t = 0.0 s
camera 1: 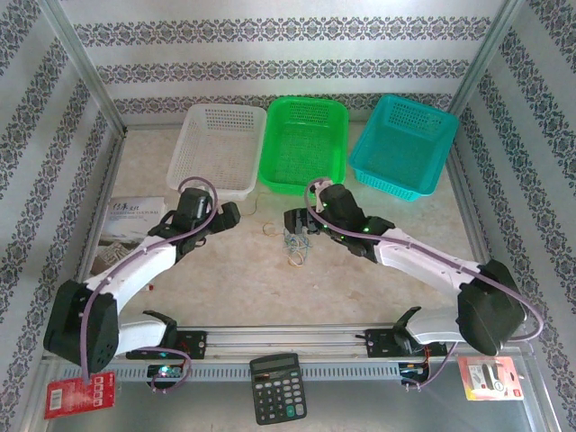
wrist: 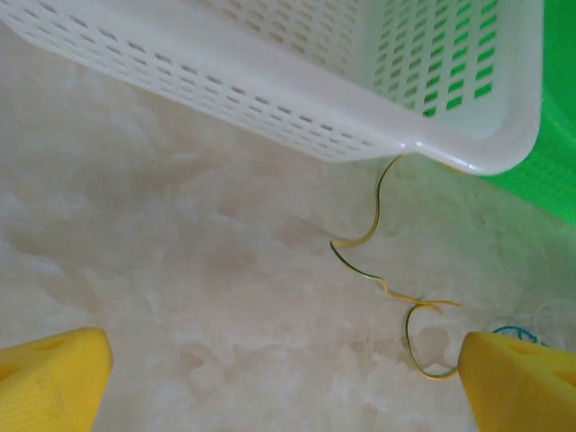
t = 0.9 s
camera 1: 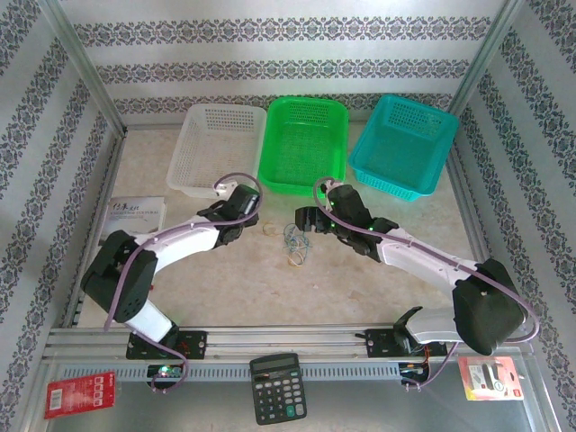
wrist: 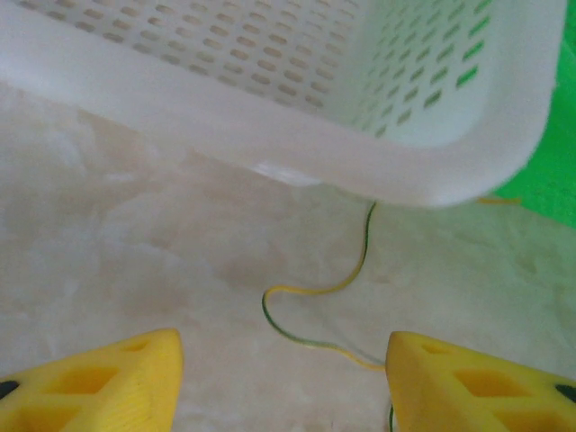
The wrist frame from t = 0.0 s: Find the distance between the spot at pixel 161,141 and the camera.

7.6 in.

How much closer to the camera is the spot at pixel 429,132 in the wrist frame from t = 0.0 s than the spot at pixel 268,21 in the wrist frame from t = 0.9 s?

3.0 in.

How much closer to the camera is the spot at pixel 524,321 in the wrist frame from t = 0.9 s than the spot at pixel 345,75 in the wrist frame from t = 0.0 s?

2.2 in.

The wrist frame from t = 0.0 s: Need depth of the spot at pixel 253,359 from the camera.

7.3 in.

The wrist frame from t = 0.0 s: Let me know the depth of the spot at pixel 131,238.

7.0 in.

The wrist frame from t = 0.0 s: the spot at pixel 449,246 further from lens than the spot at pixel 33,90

Yes.

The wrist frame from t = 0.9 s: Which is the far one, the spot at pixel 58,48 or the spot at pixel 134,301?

The spot at pixel 134,301.

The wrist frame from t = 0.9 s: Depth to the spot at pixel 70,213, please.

6.5 in.

